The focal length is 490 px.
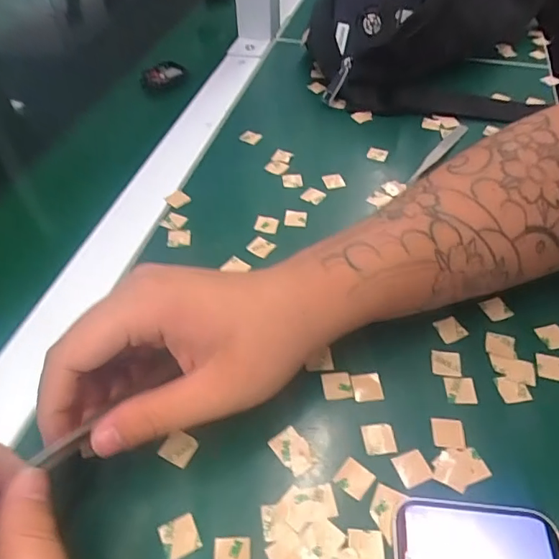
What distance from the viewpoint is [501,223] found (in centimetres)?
26.5

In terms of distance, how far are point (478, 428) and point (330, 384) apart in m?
0.078

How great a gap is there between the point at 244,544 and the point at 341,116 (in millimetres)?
369

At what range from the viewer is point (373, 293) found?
9.69 inches

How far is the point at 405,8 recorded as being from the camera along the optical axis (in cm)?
43.2

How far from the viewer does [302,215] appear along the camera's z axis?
35.8 centimetres

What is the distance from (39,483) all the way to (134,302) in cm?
7.6

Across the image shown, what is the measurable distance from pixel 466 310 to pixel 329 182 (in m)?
0.153

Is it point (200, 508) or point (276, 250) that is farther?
point (276, 250)

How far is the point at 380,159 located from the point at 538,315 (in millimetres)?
183

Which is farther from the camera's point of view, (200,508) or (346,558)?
(200,508)

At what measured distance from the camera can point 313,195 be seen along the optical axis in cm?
37.3

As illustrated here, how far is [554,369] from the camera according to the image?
0.272 meters

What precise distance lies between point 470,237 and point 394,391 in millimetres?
92

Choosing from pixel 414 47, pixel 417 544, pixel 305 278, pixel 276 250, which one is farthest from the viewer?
pixel 414 47

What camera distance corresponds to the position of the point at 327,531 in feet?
0.709

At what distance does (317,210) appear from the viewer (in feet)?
1.199

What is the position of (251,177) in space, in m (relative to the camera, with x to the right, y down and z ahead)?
(-0.023, -0.084, 0.398)

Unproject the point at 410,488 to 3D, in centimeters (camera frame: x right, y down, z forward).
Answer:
(6.1, 9.8, 22.8)

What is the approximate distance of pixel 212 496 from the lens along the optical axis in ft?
0.897

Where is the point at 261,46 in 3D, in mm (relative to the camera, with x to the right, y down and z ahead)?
(-20, -265, 553)

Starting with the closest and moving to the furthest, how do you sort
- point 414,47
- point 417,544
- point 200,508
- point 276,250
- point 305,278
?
point 417,544, point 305,278, point 200,508, point 276,250, point 414,47

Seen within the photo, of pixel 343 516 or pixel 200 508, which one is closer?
pixel 343 516
